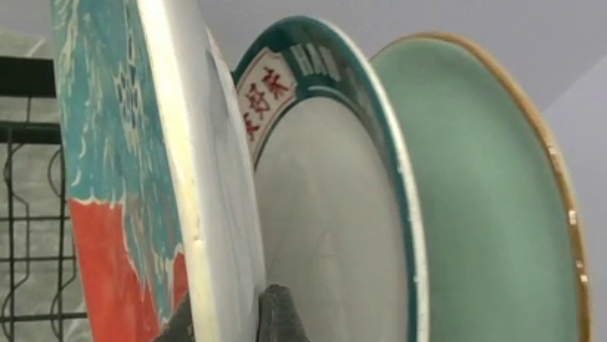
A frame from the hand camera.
Q: What is the distance between the camera and point x=511, y=288 in centimetres?
A: 20.6
Q: From this vantage point, how far off is point x=300, y=274 in centimetres?
A: 25.8
Q: the camera and point x=99, y=71 less than 47 centimetres apart? Answer yes or no.
A: Yes
